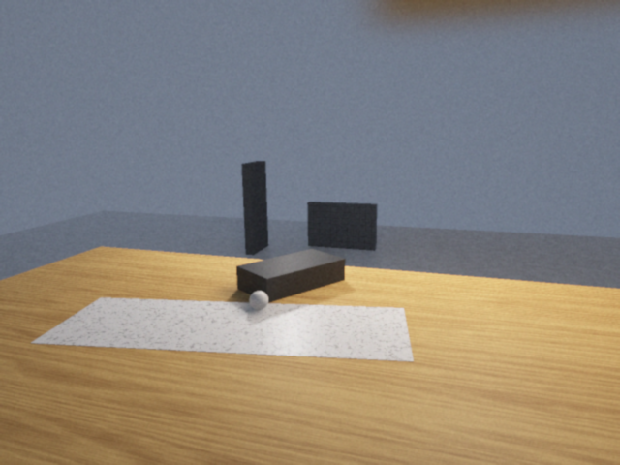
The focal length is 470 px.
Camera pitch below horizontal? 13°.
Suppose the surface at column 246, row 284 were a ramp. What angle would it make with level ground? 90°.
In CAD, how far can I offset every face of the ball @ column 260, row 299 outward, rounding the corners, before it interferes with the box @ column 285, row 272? 1.6 cm.
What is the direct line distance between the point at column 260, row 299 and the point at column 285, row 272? 10.7 cm.
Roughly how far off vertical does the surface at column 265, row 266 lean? 90°.
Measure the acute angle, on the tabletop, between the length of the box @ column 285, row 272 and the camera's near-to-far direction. 50°.
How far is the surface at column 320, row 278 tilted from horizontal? 90°.
